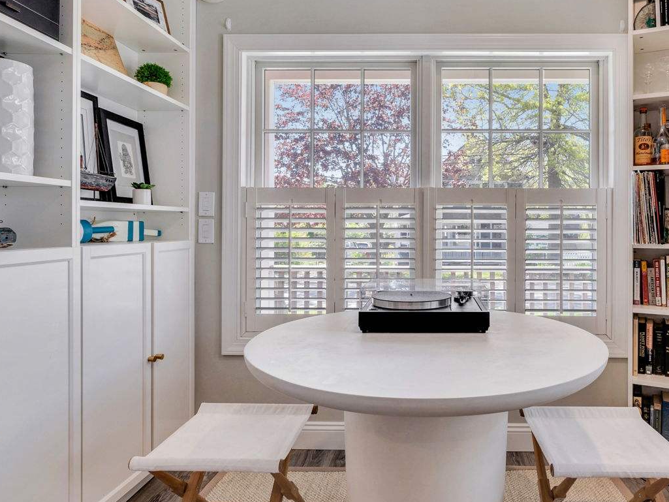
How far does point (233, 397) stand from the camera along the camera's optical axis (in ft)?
9.06

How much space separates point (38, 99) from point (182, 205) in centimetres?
88

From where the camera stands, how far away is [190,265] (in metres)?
2.69

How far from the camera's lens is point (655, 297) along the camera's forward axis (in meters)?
2.10

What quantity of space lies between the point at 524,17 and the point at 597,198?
0.97 meters

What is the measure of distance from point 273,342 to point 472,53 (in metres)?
1.77

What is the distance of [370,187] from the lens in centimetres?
259

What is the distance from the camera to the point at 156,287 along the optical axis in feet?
7.77

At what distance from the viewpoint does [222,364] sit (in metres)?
2.77

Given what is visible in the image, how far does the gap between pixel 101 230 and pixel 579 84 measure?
227 cm

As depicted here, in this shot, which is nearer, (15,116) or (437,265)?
(15,116)

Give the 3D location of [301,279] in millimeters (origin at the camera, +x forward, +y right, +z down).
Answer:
(2697, -130, 133)

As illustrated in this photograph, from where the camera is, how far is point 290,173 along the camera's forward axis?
109 inches

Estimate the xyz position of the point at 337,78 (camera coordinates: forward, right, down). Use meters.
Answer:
(2.70, 0.04, -0.92)

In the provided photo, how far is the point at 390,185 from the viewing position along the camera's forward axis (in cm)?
263

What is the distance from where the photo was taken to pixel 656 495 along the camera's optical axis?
1.38m

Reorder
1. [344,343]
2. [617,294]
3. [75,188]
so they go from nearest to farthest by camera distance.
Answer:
[344,343]
[75,188]
[617,294]

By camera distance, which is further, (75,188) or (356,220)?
(356,220)

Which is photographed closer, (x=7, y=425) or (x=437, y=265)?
(x=7, y=425)

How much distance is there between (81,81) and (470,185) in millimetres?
1727

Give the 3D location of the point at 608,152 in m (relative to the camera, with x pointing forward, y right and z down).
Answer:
(2.35, 1.40, -0.50)

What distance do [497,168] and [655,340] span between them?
3.65 feet

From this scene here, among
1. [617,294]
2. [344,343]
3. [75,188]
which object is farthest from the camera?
[617,294]
